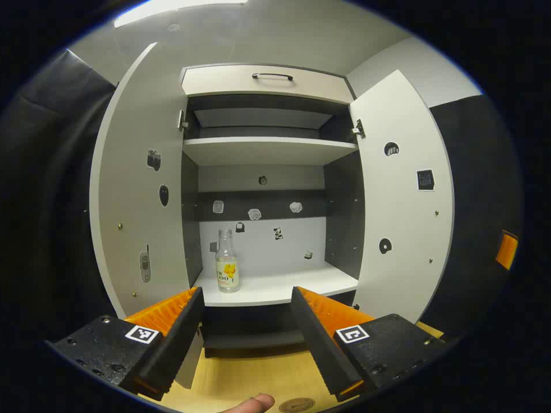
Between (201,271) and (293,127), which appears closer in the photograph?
(201,271)

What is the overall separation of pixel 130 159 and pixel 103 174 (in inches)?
2.30

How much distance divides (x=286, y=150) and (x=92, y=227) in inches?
19.46

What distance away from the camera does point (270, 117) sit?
586mm

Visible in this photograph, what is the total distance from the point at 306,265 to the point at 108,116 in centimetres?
74.1

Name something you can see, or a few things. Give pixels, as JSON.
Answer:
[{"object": "coaster", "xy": [296, 405]}]

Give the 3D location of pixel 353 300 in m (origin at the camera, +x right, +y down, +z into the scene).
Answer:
(0.245, 0.309, 0.446)

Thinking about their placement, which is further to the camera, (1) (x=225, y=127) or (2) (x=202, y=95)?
(1) (x=225, y=127)

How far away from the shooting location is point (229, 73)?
37.9 cm

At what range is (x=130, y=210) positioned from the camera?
0.17m

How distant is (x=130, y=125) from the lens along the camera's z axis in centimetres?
15.0

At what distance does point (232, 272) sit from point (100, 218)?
384 mm

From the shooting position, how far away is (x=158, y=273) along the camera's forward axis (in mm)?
220

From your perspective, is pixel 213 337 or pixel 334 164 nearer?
pixel 213 337

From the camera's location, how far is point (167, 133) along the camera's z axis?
27.5 centimetres

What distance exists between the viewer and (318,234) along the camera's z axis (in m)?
0.71

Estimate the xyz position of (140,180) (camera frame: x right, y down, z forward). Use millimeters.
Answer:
(-176, -40, 194)

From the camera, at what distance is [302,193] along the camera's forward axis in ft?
2.29
